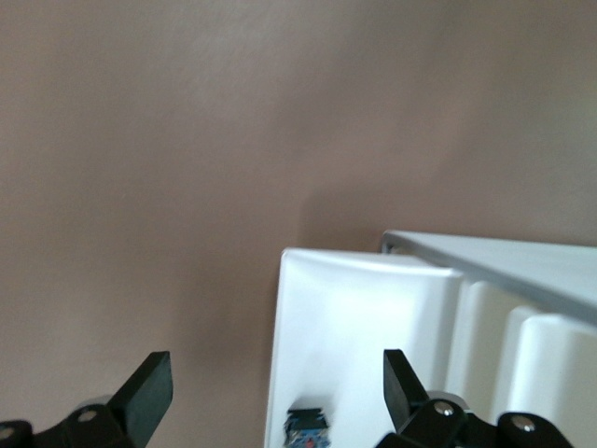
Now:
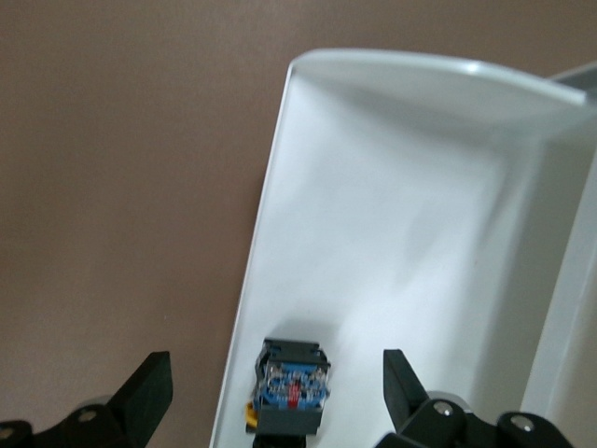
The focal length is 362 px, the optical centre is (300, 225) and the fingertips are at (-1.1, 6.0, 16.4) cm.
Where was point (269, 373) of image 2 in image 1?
[293, 436]
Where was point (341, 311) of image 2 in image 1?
[334, 386]
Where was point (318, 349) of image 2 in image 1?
[321, 413]
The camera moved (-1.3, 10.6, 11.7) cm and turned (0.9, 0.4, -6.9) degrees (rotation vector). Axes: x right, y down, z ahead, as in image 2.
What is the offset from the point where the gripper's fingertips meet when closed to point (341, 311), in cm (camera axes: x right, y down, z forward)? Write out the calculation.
Match in image 1: (334, 386)
Lens distortion: small
Without the rotation = (334, 386) rotated by (-0.9, -0.4, 6.9) degrees = (312, 396)
Disparity in y = 396 − 311 = 85 px
Pixels from centre = 396 − 225 = 171 px
Depth = (focal length × move down − pixels from centre × move ahead) ÷ disparity = (362 × 10.6 − 171 × 11.7) ÷ 85 = (3837.2 − 2000.7) ÷ 85 = 1836.5 ÷ 85 = 21.6 cm
Right of the camera = (x − centre x) × depth ÷ focal length = (341 − 300) × 21.6 ÷ 362 = 2.4 cm
Down from the camera = (y − centre y) × depth ÷ focal length = (311 − 225) × 21.6 ÷ 362 = 5.1 cm
Offset = (right, down, depth) − fingertips = (2.4, 5.1, 21.6) − (-1.1, 6.0, 16.4) = (3.5, -0.9, 5.2) cm
Between the fingers? no
